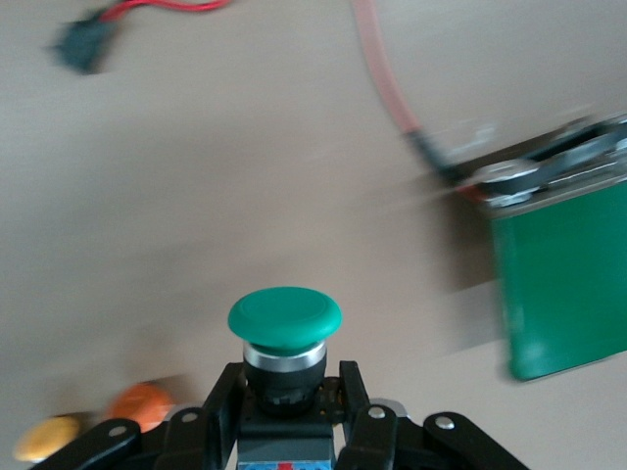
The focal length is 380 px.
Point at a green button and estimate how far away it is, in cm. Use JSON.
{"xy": [286, 318], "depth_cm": 13.0}
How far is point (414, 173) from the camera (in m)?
0.290
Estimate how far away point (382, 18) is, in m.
0.244
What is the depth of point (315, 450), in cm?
12.7
